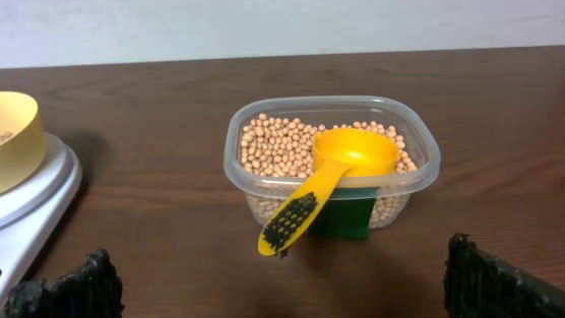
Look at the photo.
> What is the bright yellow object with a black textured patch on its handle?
It is a scoop.
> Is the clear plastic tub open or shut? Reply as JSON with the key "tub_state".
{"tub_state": "open"}
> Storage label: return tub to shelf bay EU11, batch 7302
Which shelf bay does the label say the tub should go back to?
The tub should go back to shelf bay EU11.
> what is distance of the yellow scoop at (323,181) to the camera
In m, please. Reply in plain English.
The distance from the camera to the yellow scoop at (323,181) is 0.208 m.
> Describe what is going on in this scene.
A clear plastic tub of small, round, tan pieces sits on a dark brown wooden surface, with a yellow scoop resting in it. Part of a pale yellow bowl on a white object shows at the left edge. Dark gripper fingers show in the two lower corners.
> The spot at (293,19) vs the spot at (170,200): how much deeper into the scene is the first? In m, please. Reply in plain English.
The spot at (293,19) sits deeper in the scene than the spot at (170,200), by 0.235 m.
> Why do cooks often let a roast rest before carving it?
Resting helps the meat hold on to more of its juices when it is cut.
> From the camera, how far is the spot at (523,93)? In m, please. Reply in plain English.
The camera sees the spot at (523,93) at a depth of 0.462 m.
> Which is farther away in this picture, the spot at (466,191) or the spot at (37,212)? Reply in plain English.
Of the spot at (466,191) and the spot at (37,212), the one sitting further away is the spot at (466,191).
